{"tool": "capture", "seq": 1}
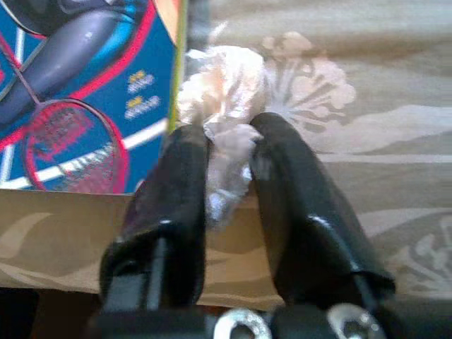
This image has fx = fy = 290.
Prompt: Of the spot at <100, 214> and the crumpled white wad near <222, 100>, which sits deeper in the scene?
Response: spot at <100, 214>

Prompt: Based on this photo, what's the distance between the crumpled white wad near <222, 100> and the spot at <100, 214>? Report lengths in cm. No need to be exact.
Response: 8

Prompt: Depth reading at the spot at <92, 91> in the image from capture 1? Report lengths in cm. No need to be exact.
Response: 11

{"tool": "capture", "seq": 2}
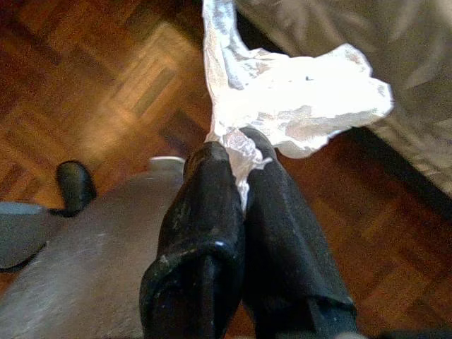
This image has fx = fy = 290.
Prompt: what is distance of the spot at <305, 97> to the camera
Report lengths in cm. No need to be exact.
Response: 11

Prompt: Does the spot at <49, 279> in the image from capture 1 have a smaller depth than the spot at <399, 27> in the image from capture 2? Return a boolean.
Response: true

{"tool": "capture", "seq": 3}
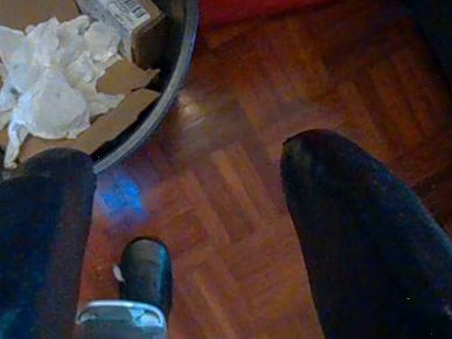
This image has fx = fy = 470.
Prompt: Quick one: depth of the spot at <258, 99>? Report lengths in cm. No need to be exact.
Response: 66

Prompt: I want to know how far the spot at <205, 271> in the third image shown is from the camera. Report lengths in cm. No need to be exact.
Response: 65

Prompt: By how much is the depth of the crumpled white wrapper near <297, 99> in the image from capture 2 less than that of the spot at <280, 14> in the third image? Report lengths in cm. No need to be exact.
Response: 55

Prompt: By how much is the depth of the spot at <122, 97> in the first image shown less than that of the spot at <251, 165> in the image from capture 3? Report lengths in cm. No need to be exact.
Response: 55

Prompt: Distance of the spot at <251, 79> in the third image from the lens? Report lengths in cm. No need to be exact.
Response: 65

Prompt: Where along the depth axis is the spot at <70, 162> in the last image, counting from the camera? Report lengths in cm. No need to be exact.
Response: 9

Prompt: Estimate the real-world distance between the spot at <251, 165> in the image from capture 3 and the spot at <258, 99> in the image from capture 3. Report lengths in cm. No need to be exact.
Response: 9

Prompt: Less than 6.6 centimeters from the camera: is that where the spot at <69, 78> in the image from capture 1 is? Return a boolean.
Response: false

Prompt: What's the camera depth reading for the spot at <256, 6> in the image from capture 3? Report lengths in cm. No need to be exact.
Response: 59

